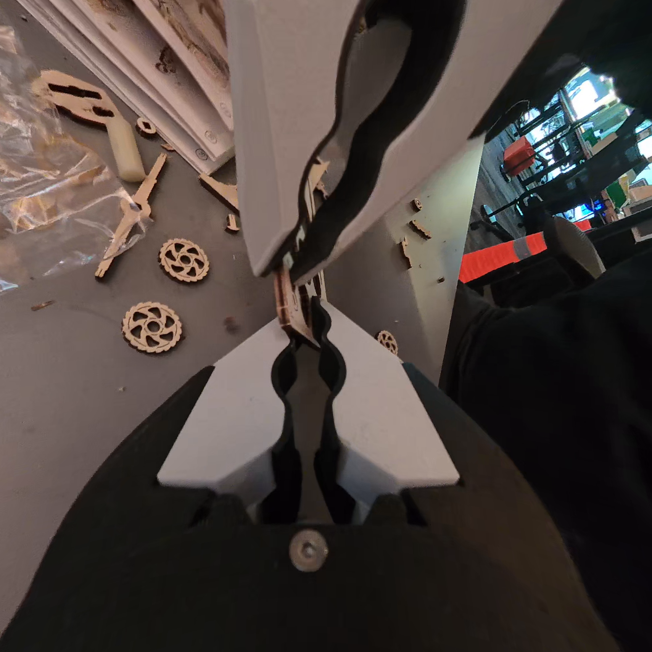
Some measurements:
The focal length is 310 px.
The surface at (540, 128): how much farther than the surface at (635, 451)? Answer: 4.327 m
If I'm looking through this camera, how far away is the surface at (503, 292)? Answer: 2.273 m
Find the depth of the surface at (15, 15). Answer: 0.126 m
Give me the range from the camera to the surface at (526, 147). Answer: 3.958 m
